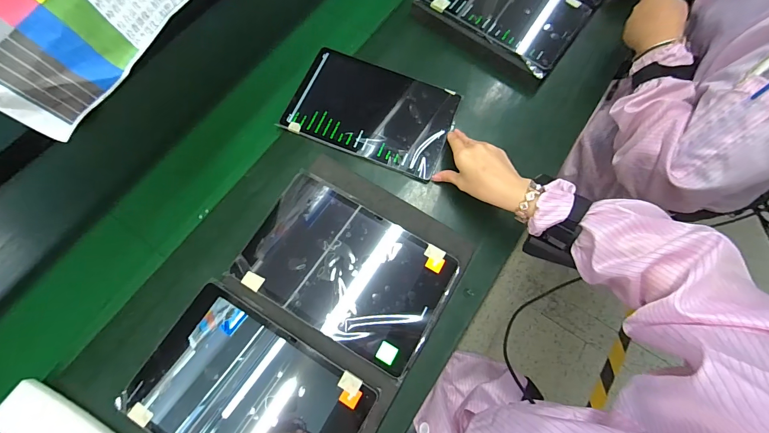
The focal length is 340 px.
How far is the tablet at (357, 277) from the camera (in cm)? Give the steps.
Opposite edges: (264, 220), (432, 323)
Real span: about 26.5 cm
Span in pixels = sqrt((432 - 264)^2 + (323 - 220)^2) = 197 px
Depth = focal length * real span / span in pixels = 340 * 26.5 / 197 = 45.7 cm
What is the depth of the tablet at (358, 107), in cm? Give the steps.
Opposite edges: (298, 86), (445, 143)
Real span: about 26.4 cm
Span in pixels = sqrt((445 - 298)^2 + (143 - 86)^2) = 158 px
Depth = focal length * real span / span in pixels = 340 * 26.4 / 158 = 56.8 cm
